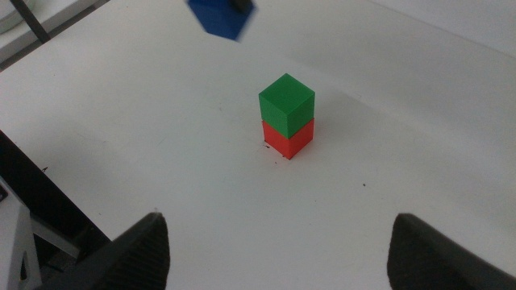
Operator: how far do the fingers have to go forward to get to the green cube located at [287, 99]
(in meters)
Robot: approx. 0.325 meters
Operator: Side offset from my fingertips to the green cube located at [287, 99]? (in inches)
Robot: right 1.1 inches
